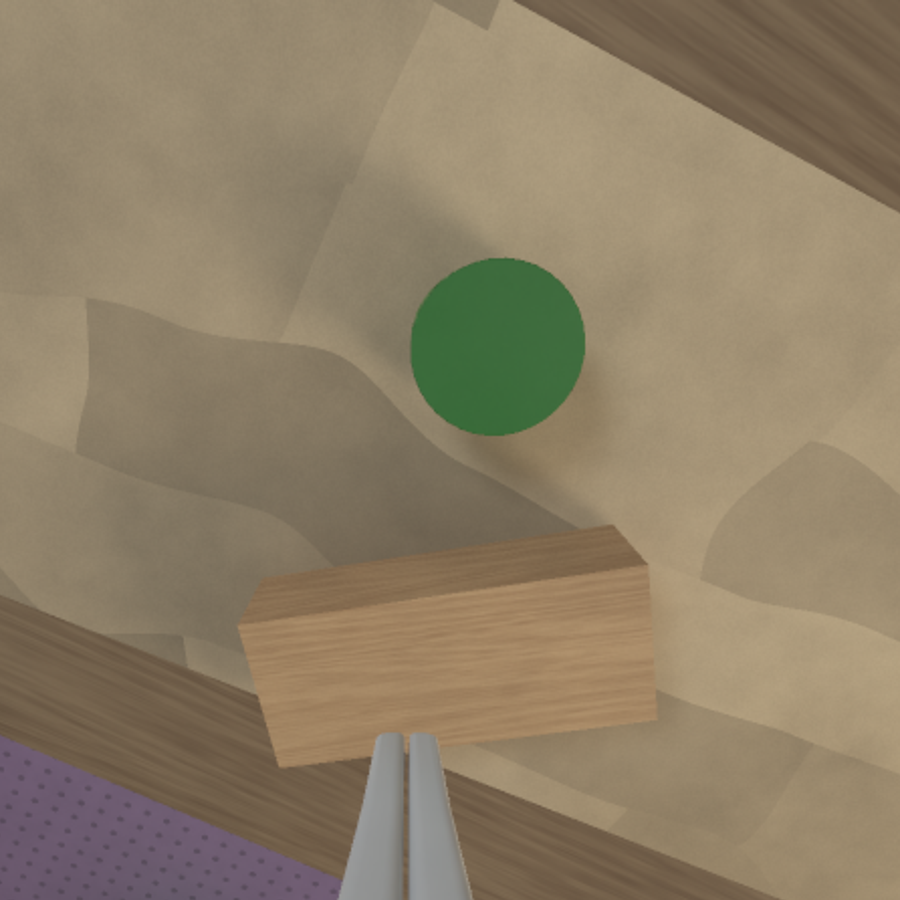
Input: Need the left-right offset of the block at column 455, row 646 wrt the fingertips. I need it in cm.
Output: right: 1.4
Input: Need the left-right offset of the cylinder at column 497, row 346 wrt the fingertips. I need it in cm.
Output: right: 2.2
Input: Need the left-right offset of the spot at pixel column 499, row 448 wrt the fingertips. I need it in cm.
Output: right: 2.9
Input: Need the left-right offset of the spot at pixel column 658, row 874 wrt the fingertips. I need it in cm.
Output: right: 10.3
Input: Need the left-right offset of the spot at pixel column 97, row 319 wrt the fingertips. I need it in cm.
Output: left: 9.4
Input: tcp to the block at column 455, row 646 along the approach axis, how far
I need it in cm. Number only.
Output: 6.6
